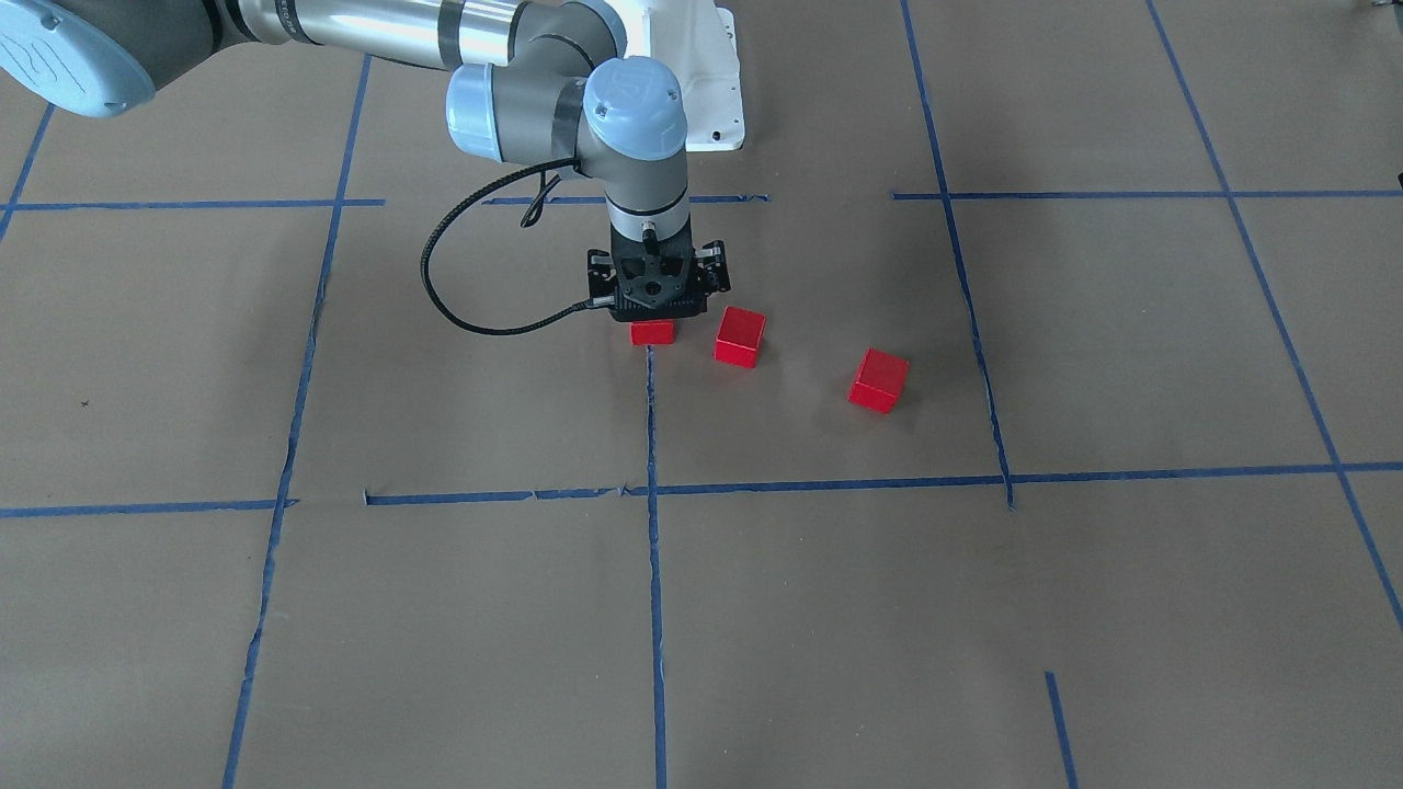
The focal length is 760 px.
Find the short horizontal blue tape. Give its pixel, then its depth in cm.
(212, 504), 80.9 cm
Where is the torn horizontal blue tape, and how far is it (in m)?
(449, 498), 0.821 m
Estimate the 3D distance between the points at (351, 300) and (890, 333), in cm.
65.7
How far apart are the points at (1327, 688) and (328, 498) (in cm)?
106.6
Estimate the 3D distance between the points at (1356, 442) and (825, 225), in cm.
67.8
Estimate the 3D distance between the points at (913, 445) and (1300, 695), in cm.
45.9
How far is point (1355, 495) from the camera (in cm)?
87.0
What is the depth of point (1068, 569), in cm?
81.6
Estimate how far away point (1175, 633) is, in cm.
79.2
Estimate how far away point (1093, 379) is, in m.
0.917
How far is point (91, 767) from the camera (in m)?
0.702
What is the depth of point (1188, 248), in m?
1.006
